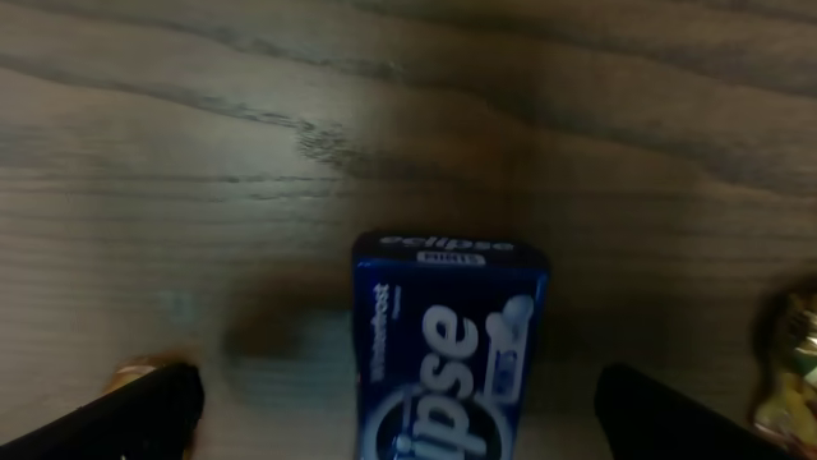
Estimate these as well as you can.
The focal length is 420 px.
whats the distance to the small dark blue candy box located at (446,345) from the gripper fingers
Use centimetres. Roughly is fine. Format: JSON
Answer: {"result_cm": 2}
